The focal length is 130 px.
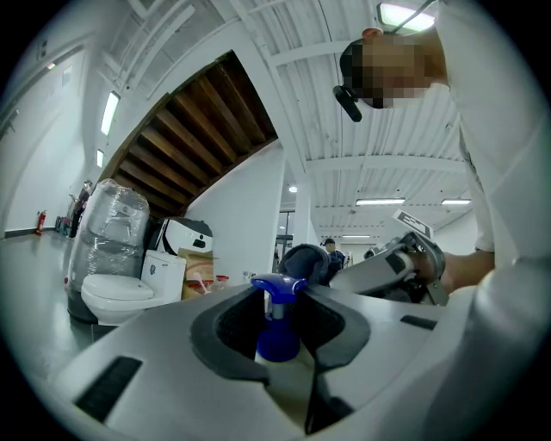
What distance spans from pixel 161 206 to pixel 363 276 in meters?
2.570

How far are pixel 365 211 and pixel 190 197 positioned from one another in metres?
4.509

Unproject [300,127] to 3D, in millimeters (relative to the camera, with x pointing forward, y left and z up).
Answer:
(1613, -351, 1326)

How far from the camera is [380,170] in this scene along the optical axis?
6.697 ft

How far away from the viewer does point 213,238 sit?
1.589 metres

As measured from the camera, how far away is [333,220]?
14.827 feet

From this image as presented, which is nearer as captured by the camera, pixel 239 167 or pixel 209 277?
pixel 209 277

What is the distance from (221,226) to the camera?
161.4 centimetres

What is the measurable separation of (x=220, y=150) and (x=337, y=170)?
7.001 feet

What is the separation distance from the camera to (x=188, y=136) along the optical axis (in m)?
1.252

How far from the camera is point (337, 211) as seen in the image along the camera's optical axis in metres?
3.824

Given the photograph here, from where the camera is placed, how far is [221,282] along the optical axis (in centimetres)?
115.1

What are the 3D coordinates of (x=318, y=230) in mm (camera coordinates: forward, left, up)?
(5035, -1739, -437)

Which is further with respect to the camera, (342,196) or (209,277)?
(342,196)

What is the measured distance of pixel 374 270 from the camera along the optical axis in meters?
0.088

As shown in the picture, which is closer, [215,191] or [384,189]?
[215,191]

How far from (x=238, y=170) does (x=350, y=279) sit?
83.94 inches

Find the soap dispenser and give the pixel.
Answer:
(277,332)
